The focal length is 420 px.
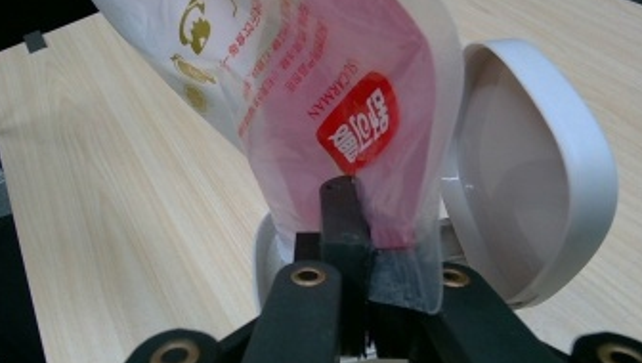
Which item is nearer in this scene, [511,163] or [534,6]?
[511,163]

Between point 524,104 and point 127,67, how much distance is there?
0.43 m

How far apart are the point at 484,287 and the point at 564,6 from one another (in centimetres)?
46.4

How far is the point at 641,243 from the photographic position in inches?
10.35

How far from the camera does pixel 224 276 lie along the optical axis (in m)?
0.28

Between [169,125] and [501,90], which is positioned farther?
[169,125]

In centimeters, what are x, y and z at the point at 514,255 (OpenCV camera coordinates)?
(6.2, 2.4, 13.3)

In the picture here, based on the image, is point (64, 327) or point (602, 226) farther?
point (64, 327)

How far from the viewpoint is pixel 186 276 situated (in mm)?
284

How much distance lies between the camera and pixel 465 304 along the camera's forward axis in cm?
6.8

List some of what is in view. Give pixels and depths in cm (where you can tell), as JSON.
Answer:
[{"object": "lid", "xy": [528, 165], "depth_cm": 12.0}, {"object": "pouch", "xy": [318, 71]}]

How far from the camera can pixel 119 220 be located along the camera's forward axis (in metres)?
0.32

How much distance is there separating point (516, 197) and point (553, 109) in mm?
38

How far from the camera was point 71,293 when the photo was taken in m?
0.28

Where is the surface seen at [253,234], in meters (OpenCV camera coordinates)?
(-0.049, 0.038, 0.299)

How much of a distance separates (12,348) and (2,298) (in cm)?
4.7

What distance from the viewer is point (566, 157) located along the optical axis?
0.09m

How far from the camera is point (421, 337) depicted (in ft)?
0.23
